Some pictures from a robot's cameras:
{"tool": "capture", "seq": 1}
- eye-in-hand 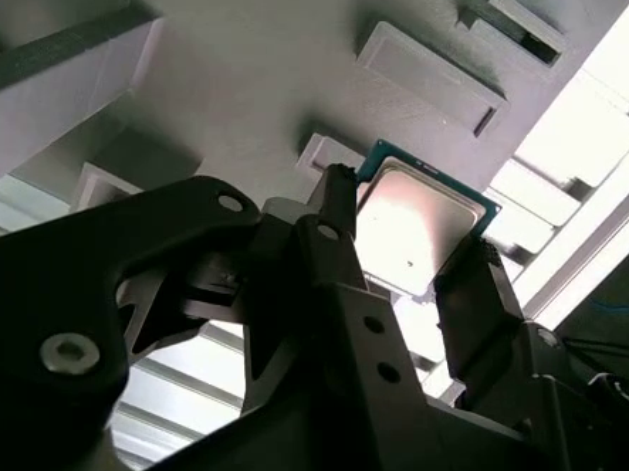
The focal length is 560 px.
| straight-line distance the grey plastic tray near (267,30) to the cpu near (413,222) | 10.7 centimetres. |
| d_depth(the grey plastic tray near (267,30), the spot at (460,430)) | 13.4 centimetres. |
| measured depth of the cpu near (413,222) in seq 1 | 14.8 centimetres. |
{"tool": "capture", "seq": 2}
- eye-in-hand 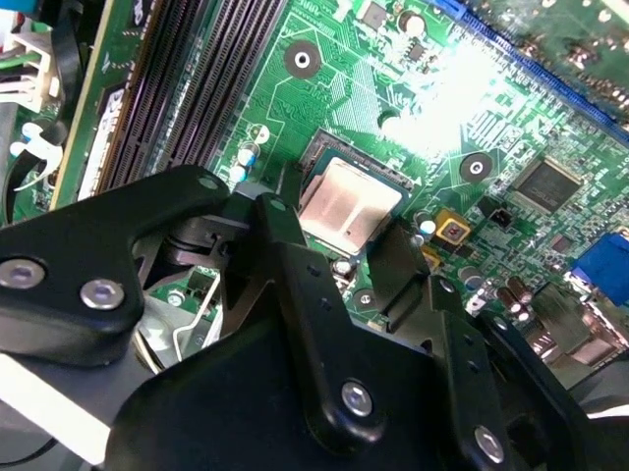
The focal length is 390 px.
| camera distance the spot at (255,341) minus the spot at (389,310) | -6.0 centimetres. |
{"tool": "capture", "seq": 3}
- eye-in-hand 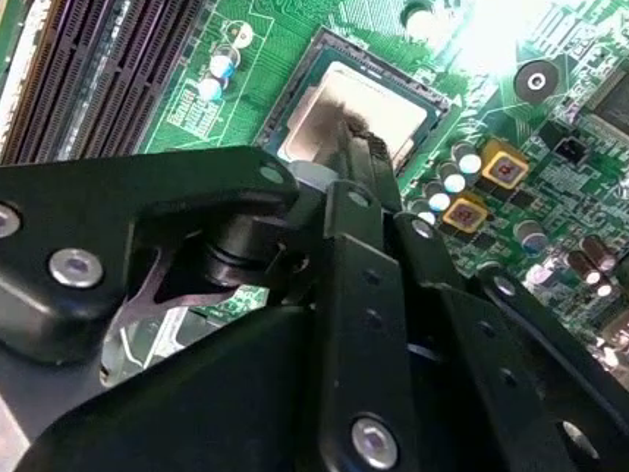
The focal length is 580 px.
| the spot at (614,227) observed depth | 18.5 centimetres. |
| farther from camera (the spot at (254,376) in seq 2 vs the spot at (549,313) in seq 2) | The spot at (549,313) in seq 2. |
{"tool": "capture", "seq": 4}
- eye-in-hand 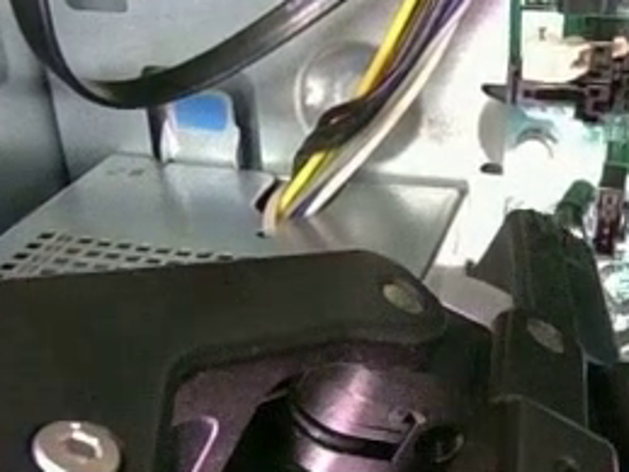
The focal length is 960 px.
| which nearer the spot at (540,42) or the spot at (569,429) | The spot at (569,429). |
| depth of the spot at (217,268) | 10.4 centimetres. |
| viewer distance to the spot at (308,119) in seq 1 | 22.8 centimetres. |
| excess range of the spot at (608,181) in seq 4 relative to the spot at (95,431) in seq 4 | 11.3 centimetres. |
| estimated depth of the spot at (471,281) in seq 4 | 13.7 centimetres. |
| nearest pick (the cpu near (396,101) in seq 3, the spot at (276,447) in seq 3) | The spot at (276,447) in seq 3. |
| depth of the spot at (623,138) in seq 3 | 16.5 centimetres. |
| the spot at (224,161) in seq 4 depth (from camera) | 22.8 centimetres. |
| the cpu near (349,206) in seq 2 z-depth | 15.0 centimetres. |
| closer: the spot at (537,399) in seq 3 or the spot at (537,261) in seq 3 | The spot at (537,399) in seq 3. |
